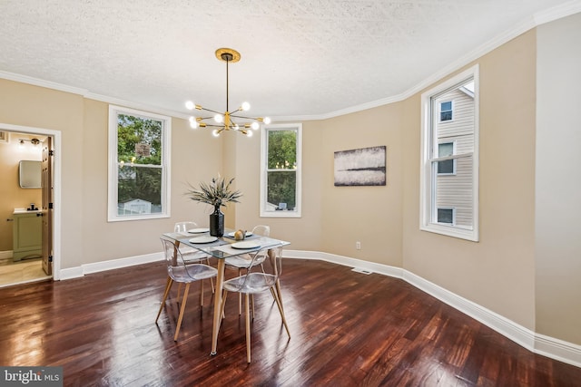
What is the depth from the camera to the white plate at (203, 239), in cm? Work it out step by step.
Edge pixels: (189, 240), (218, 238)
Real span across the line of sight ≈ 30.1 cm
Apparent span = √((218 - 189)² + (240 - 238)²) = 29 px
Focal length ≈ 260 px
Depth = focal length × real span / apparent span = 260 × 30.1 / 29 = 269.9 cm
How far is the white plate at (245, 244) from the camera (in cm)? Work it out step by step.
Edge pixels: (230, 245), (261, 245)
Real span across the line of sight ≈ 28.9 cm
Apparent span = 261 - 230 = 31 px
Depth = focal length × real span / apparent span = 260 × 28.9 / 31 = 242.4 cm
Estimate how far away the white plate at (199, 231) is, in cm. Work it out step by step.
Edge pixels: (187, 231), (209, 230)
Real span across the line of sight ≈ 26.4 cm
Apparent span = √((209 - 187)² + (231 - 230)²) = 22 px
Depth = focal length × real span / apparent span = 260 × 26.4 / 22 = 312.0 cm
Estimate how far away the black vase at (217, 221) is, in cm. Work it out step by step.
Edge pixels: (216, 205), (216, 237)
Real span across the line of sight ≈ 35.1 cm
Apparent span = 237 - 205 = 32 px
Depth = focal length × real span / apparent span = 260 × 35.1 / 32 = 285.2 cm
